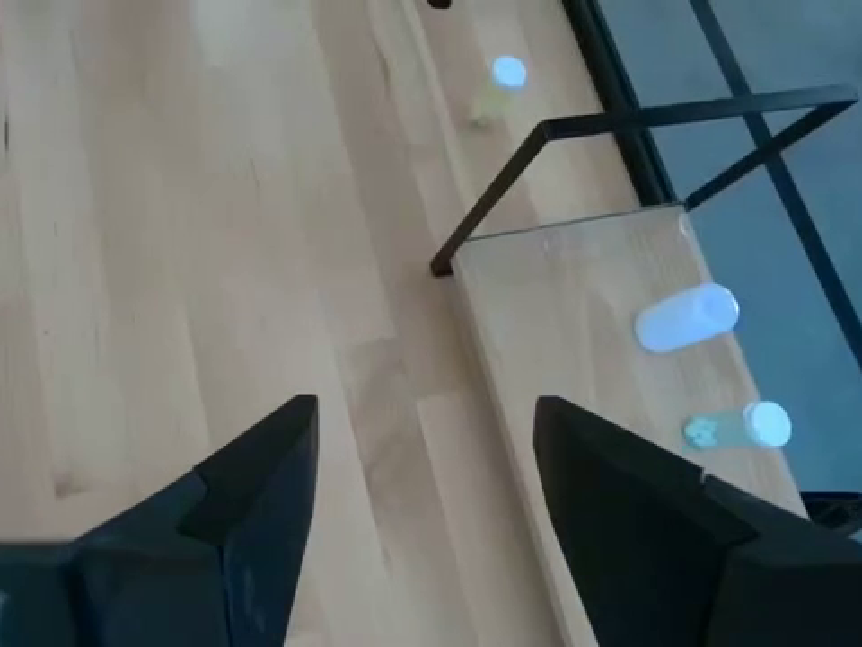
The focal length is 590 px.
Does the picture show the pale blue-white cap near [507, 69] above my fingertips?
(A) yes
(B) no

(A) yes

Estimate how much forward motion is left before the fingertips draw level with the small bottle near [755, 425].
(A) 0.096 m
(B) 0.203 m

(B) 0.203 m

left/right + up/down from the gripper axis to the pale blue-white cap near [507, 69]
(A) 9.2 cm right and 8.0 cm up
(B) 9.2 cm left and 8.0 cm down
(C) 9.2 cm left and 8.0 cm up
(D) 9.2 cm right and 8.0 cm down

(A) 9.2 cm right and 8.0 cm up

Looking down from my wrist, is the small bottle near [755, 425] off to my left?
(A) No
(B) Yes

(A) No

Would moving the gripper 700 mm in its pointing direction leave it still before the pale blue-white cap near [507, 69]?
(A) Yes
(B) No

(B) No

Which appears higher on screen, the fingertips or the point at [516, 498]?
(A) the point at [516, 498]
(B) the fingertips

(B) the fingertips

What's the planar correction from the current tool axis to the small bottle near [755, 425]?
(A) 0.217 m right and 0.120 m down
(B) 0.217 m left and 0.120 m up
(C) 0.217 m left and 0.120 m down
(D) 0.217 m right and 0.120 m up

(A) 0.217 m right and 0.120 m down

